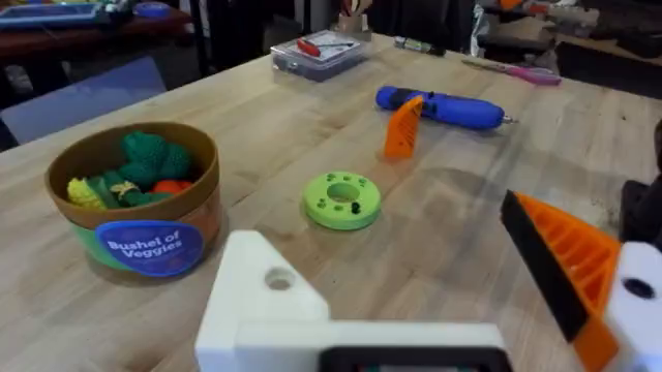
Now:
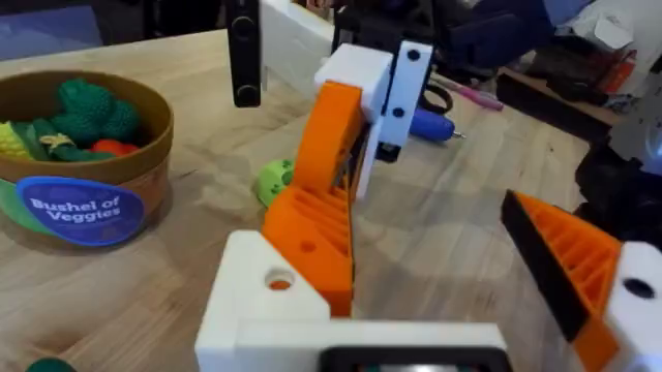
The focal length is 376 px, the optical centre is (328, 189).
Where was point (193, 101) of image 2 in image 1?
[241, 130]
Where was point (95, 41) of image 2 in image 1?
[160, 87]
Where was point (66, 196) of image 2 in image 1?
[135, 236]
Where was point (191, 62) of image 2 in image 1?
[237, 94]
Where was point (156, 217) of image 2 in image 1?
[216, 243]
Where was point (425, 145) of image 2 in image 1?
[474, 135]
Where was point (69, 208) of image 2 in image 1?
[139, 246]
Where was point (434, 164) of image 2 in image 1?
[486, 155]
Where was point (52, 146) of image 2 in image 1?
[120, 193]
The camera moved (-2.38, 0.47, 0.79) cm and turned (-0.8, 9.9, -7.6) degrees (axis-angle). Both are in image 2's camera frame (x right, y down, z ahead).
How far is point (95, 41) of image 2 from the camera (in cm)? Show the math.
Match in image 1: (160, 87)
Lens distortion: small
Without the rotation = (160, 87) rotated by (0.8, -9.9, 7.6) degrees = (92, 43)
Shift in x = 92 − 95 = -3 px, too small to triangulate
Estimated depth ≈ 145.4 cm
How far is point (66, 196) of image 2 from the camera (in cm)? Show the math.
Match in image 1: (135, 236)
Lens distortion: small
Without the rotation = (135, 236) rotated by (0.8, -9.9, 7.6) degrees = (39, 202)
Shift in x = 39 − 66 = -27 px
Pixels from centre = 39 − 328 = -289 px
Depth = (focal length × move right − pixels from centre × move ahead) ÷ shift = (376 × (-2.38) − (-289) × 0.79) ÷ (-27) = (-894.88 − (-228.31)) ÷ (-27) = -666.57 ÷ (-27) = 24.7 cm
